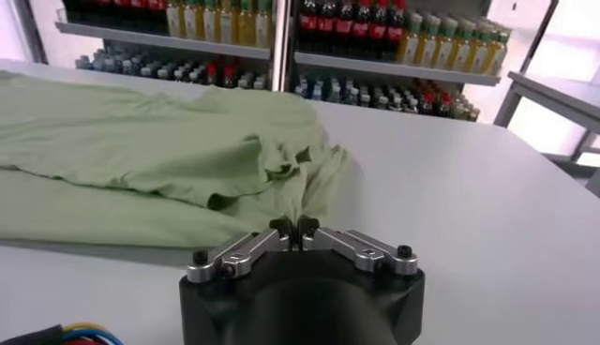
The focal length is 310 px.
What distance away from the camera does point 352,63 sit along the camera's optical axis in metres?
1.283

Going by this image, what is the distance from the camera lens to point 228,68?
1394mm

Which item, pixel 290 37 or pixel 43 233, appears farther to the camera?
pixel 290 37

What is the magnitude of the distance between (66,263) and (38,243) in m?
0.036

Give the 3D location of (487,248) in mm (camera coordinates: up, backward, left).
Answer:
(-71, -302, -181)

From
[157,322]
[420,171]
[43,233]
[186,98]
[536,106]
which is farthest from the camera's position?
[536,106]

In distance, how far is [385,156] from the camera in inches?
17.42

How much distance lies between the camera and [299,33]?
128.4 cm

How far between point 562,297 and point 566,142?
2.450m

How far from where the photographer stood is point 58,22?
1279 millimetres

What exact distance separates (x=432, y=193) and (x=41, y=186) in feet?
1.361

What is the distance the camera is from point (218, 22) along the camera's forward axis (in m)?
1.268

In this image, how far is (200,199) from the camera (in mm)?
283

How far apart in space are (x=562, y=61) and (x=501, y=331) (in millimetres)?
2265

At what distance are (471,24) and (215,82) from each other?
3.591 ft

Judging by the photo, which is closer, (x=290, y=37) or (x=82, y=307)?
(x=82, y=307)

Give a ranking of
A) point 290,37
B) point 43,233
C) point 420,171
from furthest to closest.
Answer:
point 290,37, point 420,171, point 43,233

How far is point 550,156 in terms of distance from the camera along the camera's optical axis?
7.142ft

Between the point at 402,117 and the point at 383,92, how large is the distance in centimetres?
101.1

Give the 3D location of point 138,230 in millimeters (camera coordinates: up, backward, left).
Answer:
(-44, -252, 135)

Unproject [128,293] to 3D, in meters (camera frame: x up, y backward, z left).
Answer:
(-0.083, -0.217, 0.123)

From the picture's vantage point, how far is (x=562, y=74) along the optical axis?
1880 mm

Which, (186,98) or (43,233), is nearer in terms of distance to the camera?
(43,233)
